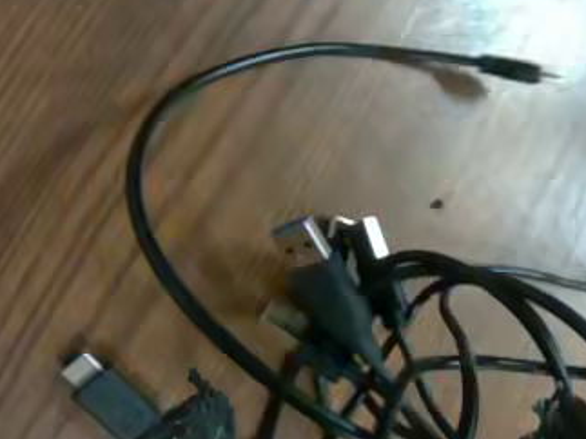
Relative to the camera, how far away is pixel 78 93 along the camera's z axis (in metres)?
0.164

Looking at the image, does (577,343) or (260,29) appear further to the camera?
(577,343)

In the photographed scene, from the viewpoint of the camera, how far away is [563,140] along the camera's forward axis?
8.77 inches

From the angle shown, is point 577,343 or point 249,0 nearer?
point 249,0

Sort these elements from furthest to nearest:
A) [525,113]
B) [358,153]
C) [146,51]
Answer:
1. [525,113]
2. [358,153]
3. [146,51]

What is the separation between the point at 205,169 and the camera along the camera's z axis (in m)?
0.176

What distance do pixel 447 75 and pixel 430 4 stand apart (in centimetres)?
2.5

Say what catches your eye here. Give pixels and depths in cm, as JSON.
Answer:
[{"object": "free plug", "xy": [519, 69], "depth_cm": 20.6}, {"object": "grey-tipped plug", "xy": [102, 389], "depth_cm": 17.0}]

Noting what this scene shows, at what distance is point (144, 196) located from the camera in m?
0.171

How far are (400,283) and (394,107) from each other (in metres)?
0.059

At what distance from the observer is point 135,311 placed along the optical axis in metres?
0.173

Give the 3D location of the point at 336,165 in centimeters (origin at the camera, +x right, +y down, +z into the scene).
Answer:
(1.5, -1.7, 19.0)

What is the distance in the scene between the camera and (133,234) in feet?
0.561

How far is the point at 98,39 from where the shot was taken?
6.46 inches

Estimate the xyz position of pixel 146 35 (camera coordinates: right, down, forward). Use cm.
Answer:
(-3.8, -5.0, 16.8)

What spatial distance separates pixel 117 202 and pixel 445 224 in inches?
4.24

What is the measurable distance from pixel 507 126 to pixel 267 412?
0.132 metres

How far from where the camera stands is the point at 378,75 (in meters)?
0.192
